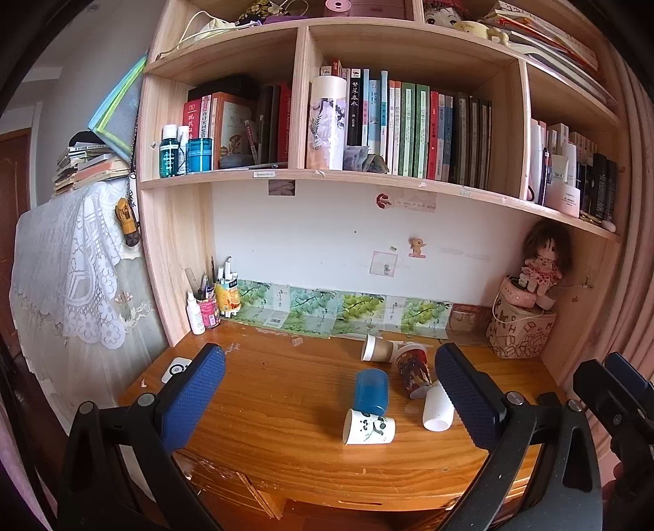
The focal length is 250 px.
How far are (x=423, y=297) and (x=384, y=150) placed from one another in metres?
0.460

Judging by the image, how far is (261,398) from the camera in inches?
19.33

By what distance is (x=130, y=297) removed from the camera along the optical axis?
51.6 centimetres

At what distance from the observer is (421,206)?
2.087 ft

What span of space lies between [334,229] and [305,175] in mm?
337

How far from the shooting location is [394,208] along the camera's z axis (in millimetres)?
653

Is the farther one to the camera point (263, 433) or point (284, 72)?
point (284, 72)

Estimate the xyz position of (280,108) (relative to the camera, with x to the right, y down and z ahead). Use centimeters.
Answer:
(-10.5, -36.3, 46.2)

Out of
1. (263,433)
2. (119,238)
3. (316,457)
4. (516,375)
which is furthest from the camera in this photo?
(516,375)

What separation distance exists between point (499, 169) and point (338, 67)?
0.387m

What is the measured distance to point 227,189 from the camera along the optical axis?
2.327ft

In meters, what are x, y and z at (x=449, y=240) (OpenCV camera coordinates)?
(0.345, -0.093, 0.653)

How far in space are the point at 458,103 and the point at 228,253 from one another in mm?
784

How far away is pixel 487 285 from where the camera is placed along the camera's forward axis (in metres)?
0.677

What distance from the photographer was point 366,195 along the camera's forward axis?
25.70 inches

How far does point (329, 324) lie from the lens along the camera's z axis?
0.772 meters

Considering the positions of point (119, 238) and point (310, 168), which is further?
point (119, 238)

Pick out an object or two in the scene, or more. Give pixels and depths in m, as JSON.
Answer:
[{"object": "tabletop", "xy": [266, 409], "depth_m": 0.464}, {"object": "panda cup", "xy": [369, 427], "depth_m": 0.376}]
